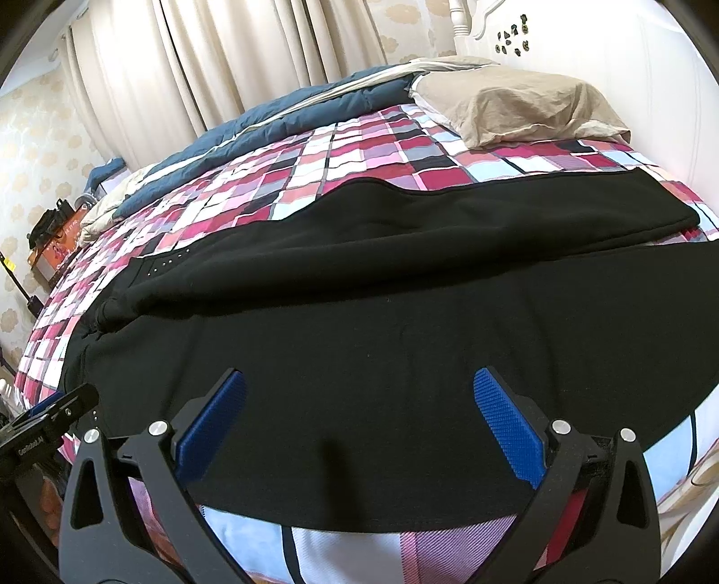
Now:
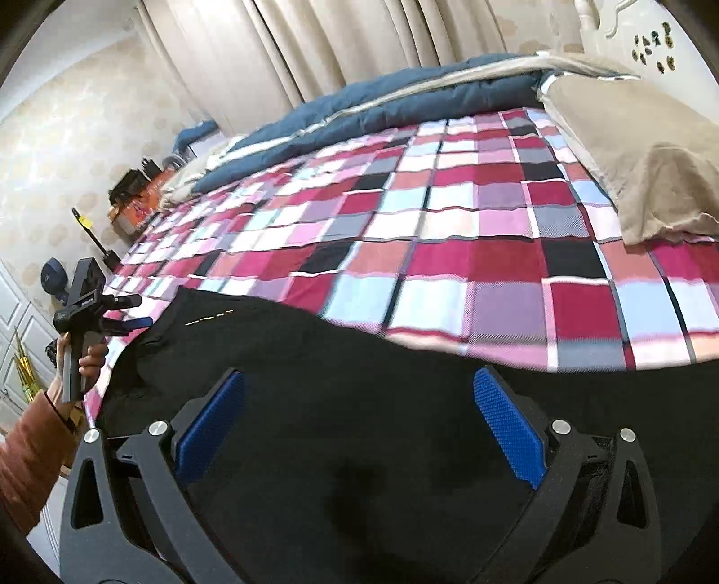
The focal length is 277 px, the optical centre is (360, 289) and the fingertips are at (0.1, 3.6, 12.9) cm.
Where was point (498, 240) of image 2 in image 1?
[380, 167]
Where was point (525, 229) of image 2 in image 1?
[398, 160]
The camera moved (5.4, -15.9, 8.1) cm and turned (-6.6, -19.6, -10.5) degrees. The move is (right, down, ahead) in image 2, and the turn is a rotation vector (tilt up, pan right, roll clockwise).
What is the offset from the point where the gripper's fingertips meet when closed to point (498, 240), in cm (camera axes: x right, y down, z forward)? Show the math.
Match in image 1: (380, 167)
Lens distortion: too large to triangulate
Depth by eye ≈ 25.1 cm
Right of the camera ≈ 13.9 cm
Down from the camera ≈ -4.9 cm
From the fingertips = (right, down, depth) − fingertips = (13.9, -4.9, 25.1) − (0.1, 3.6, 12.9) = (13.8, -8.5, 12.2) cm
Between the fingers? no
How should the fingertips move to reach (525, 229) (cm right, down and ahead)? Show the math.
Match in image 1: (398, 160)
Lens distortion: too large to triangulate
Depth by eye ≈ 24.7 cm
Right of the camera ≈ 17.2 cm
Down from the camera ≈ -6.3 cm
From the fingertips = (right, down, depth) − fingertips = (17.2, -6.3, 24.7) − (0.1, 3.6, 12.9) = (17.1, -9.9, 11.8) cm
Between the fingers? no
